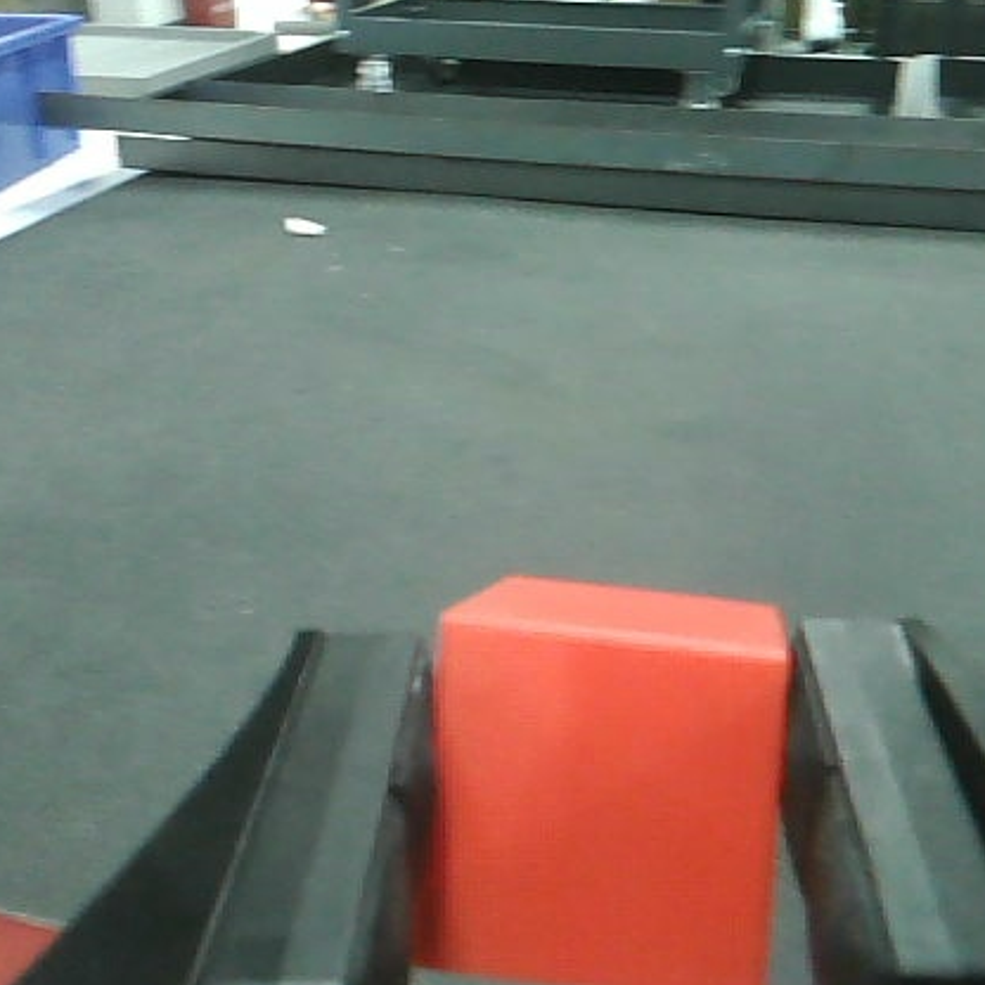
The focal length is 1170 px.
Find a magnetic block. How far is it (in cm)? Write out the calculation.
Pixel: (607, 718)
Opposite edges: (438, 775), (776, 798)
Size in pixels = sqrt((776 - 438)**2 + (798 - 775)**2) = 339 px
Actual size ~ 3.1 cm
Distance from the camera = focal length * actual size / size in pixels = 1170 * 3.1 / 339 = 10.7 cm
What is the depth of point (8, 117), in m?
1.367
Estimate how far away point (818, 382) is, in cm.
80.8
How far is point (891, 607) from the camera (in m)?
0.579
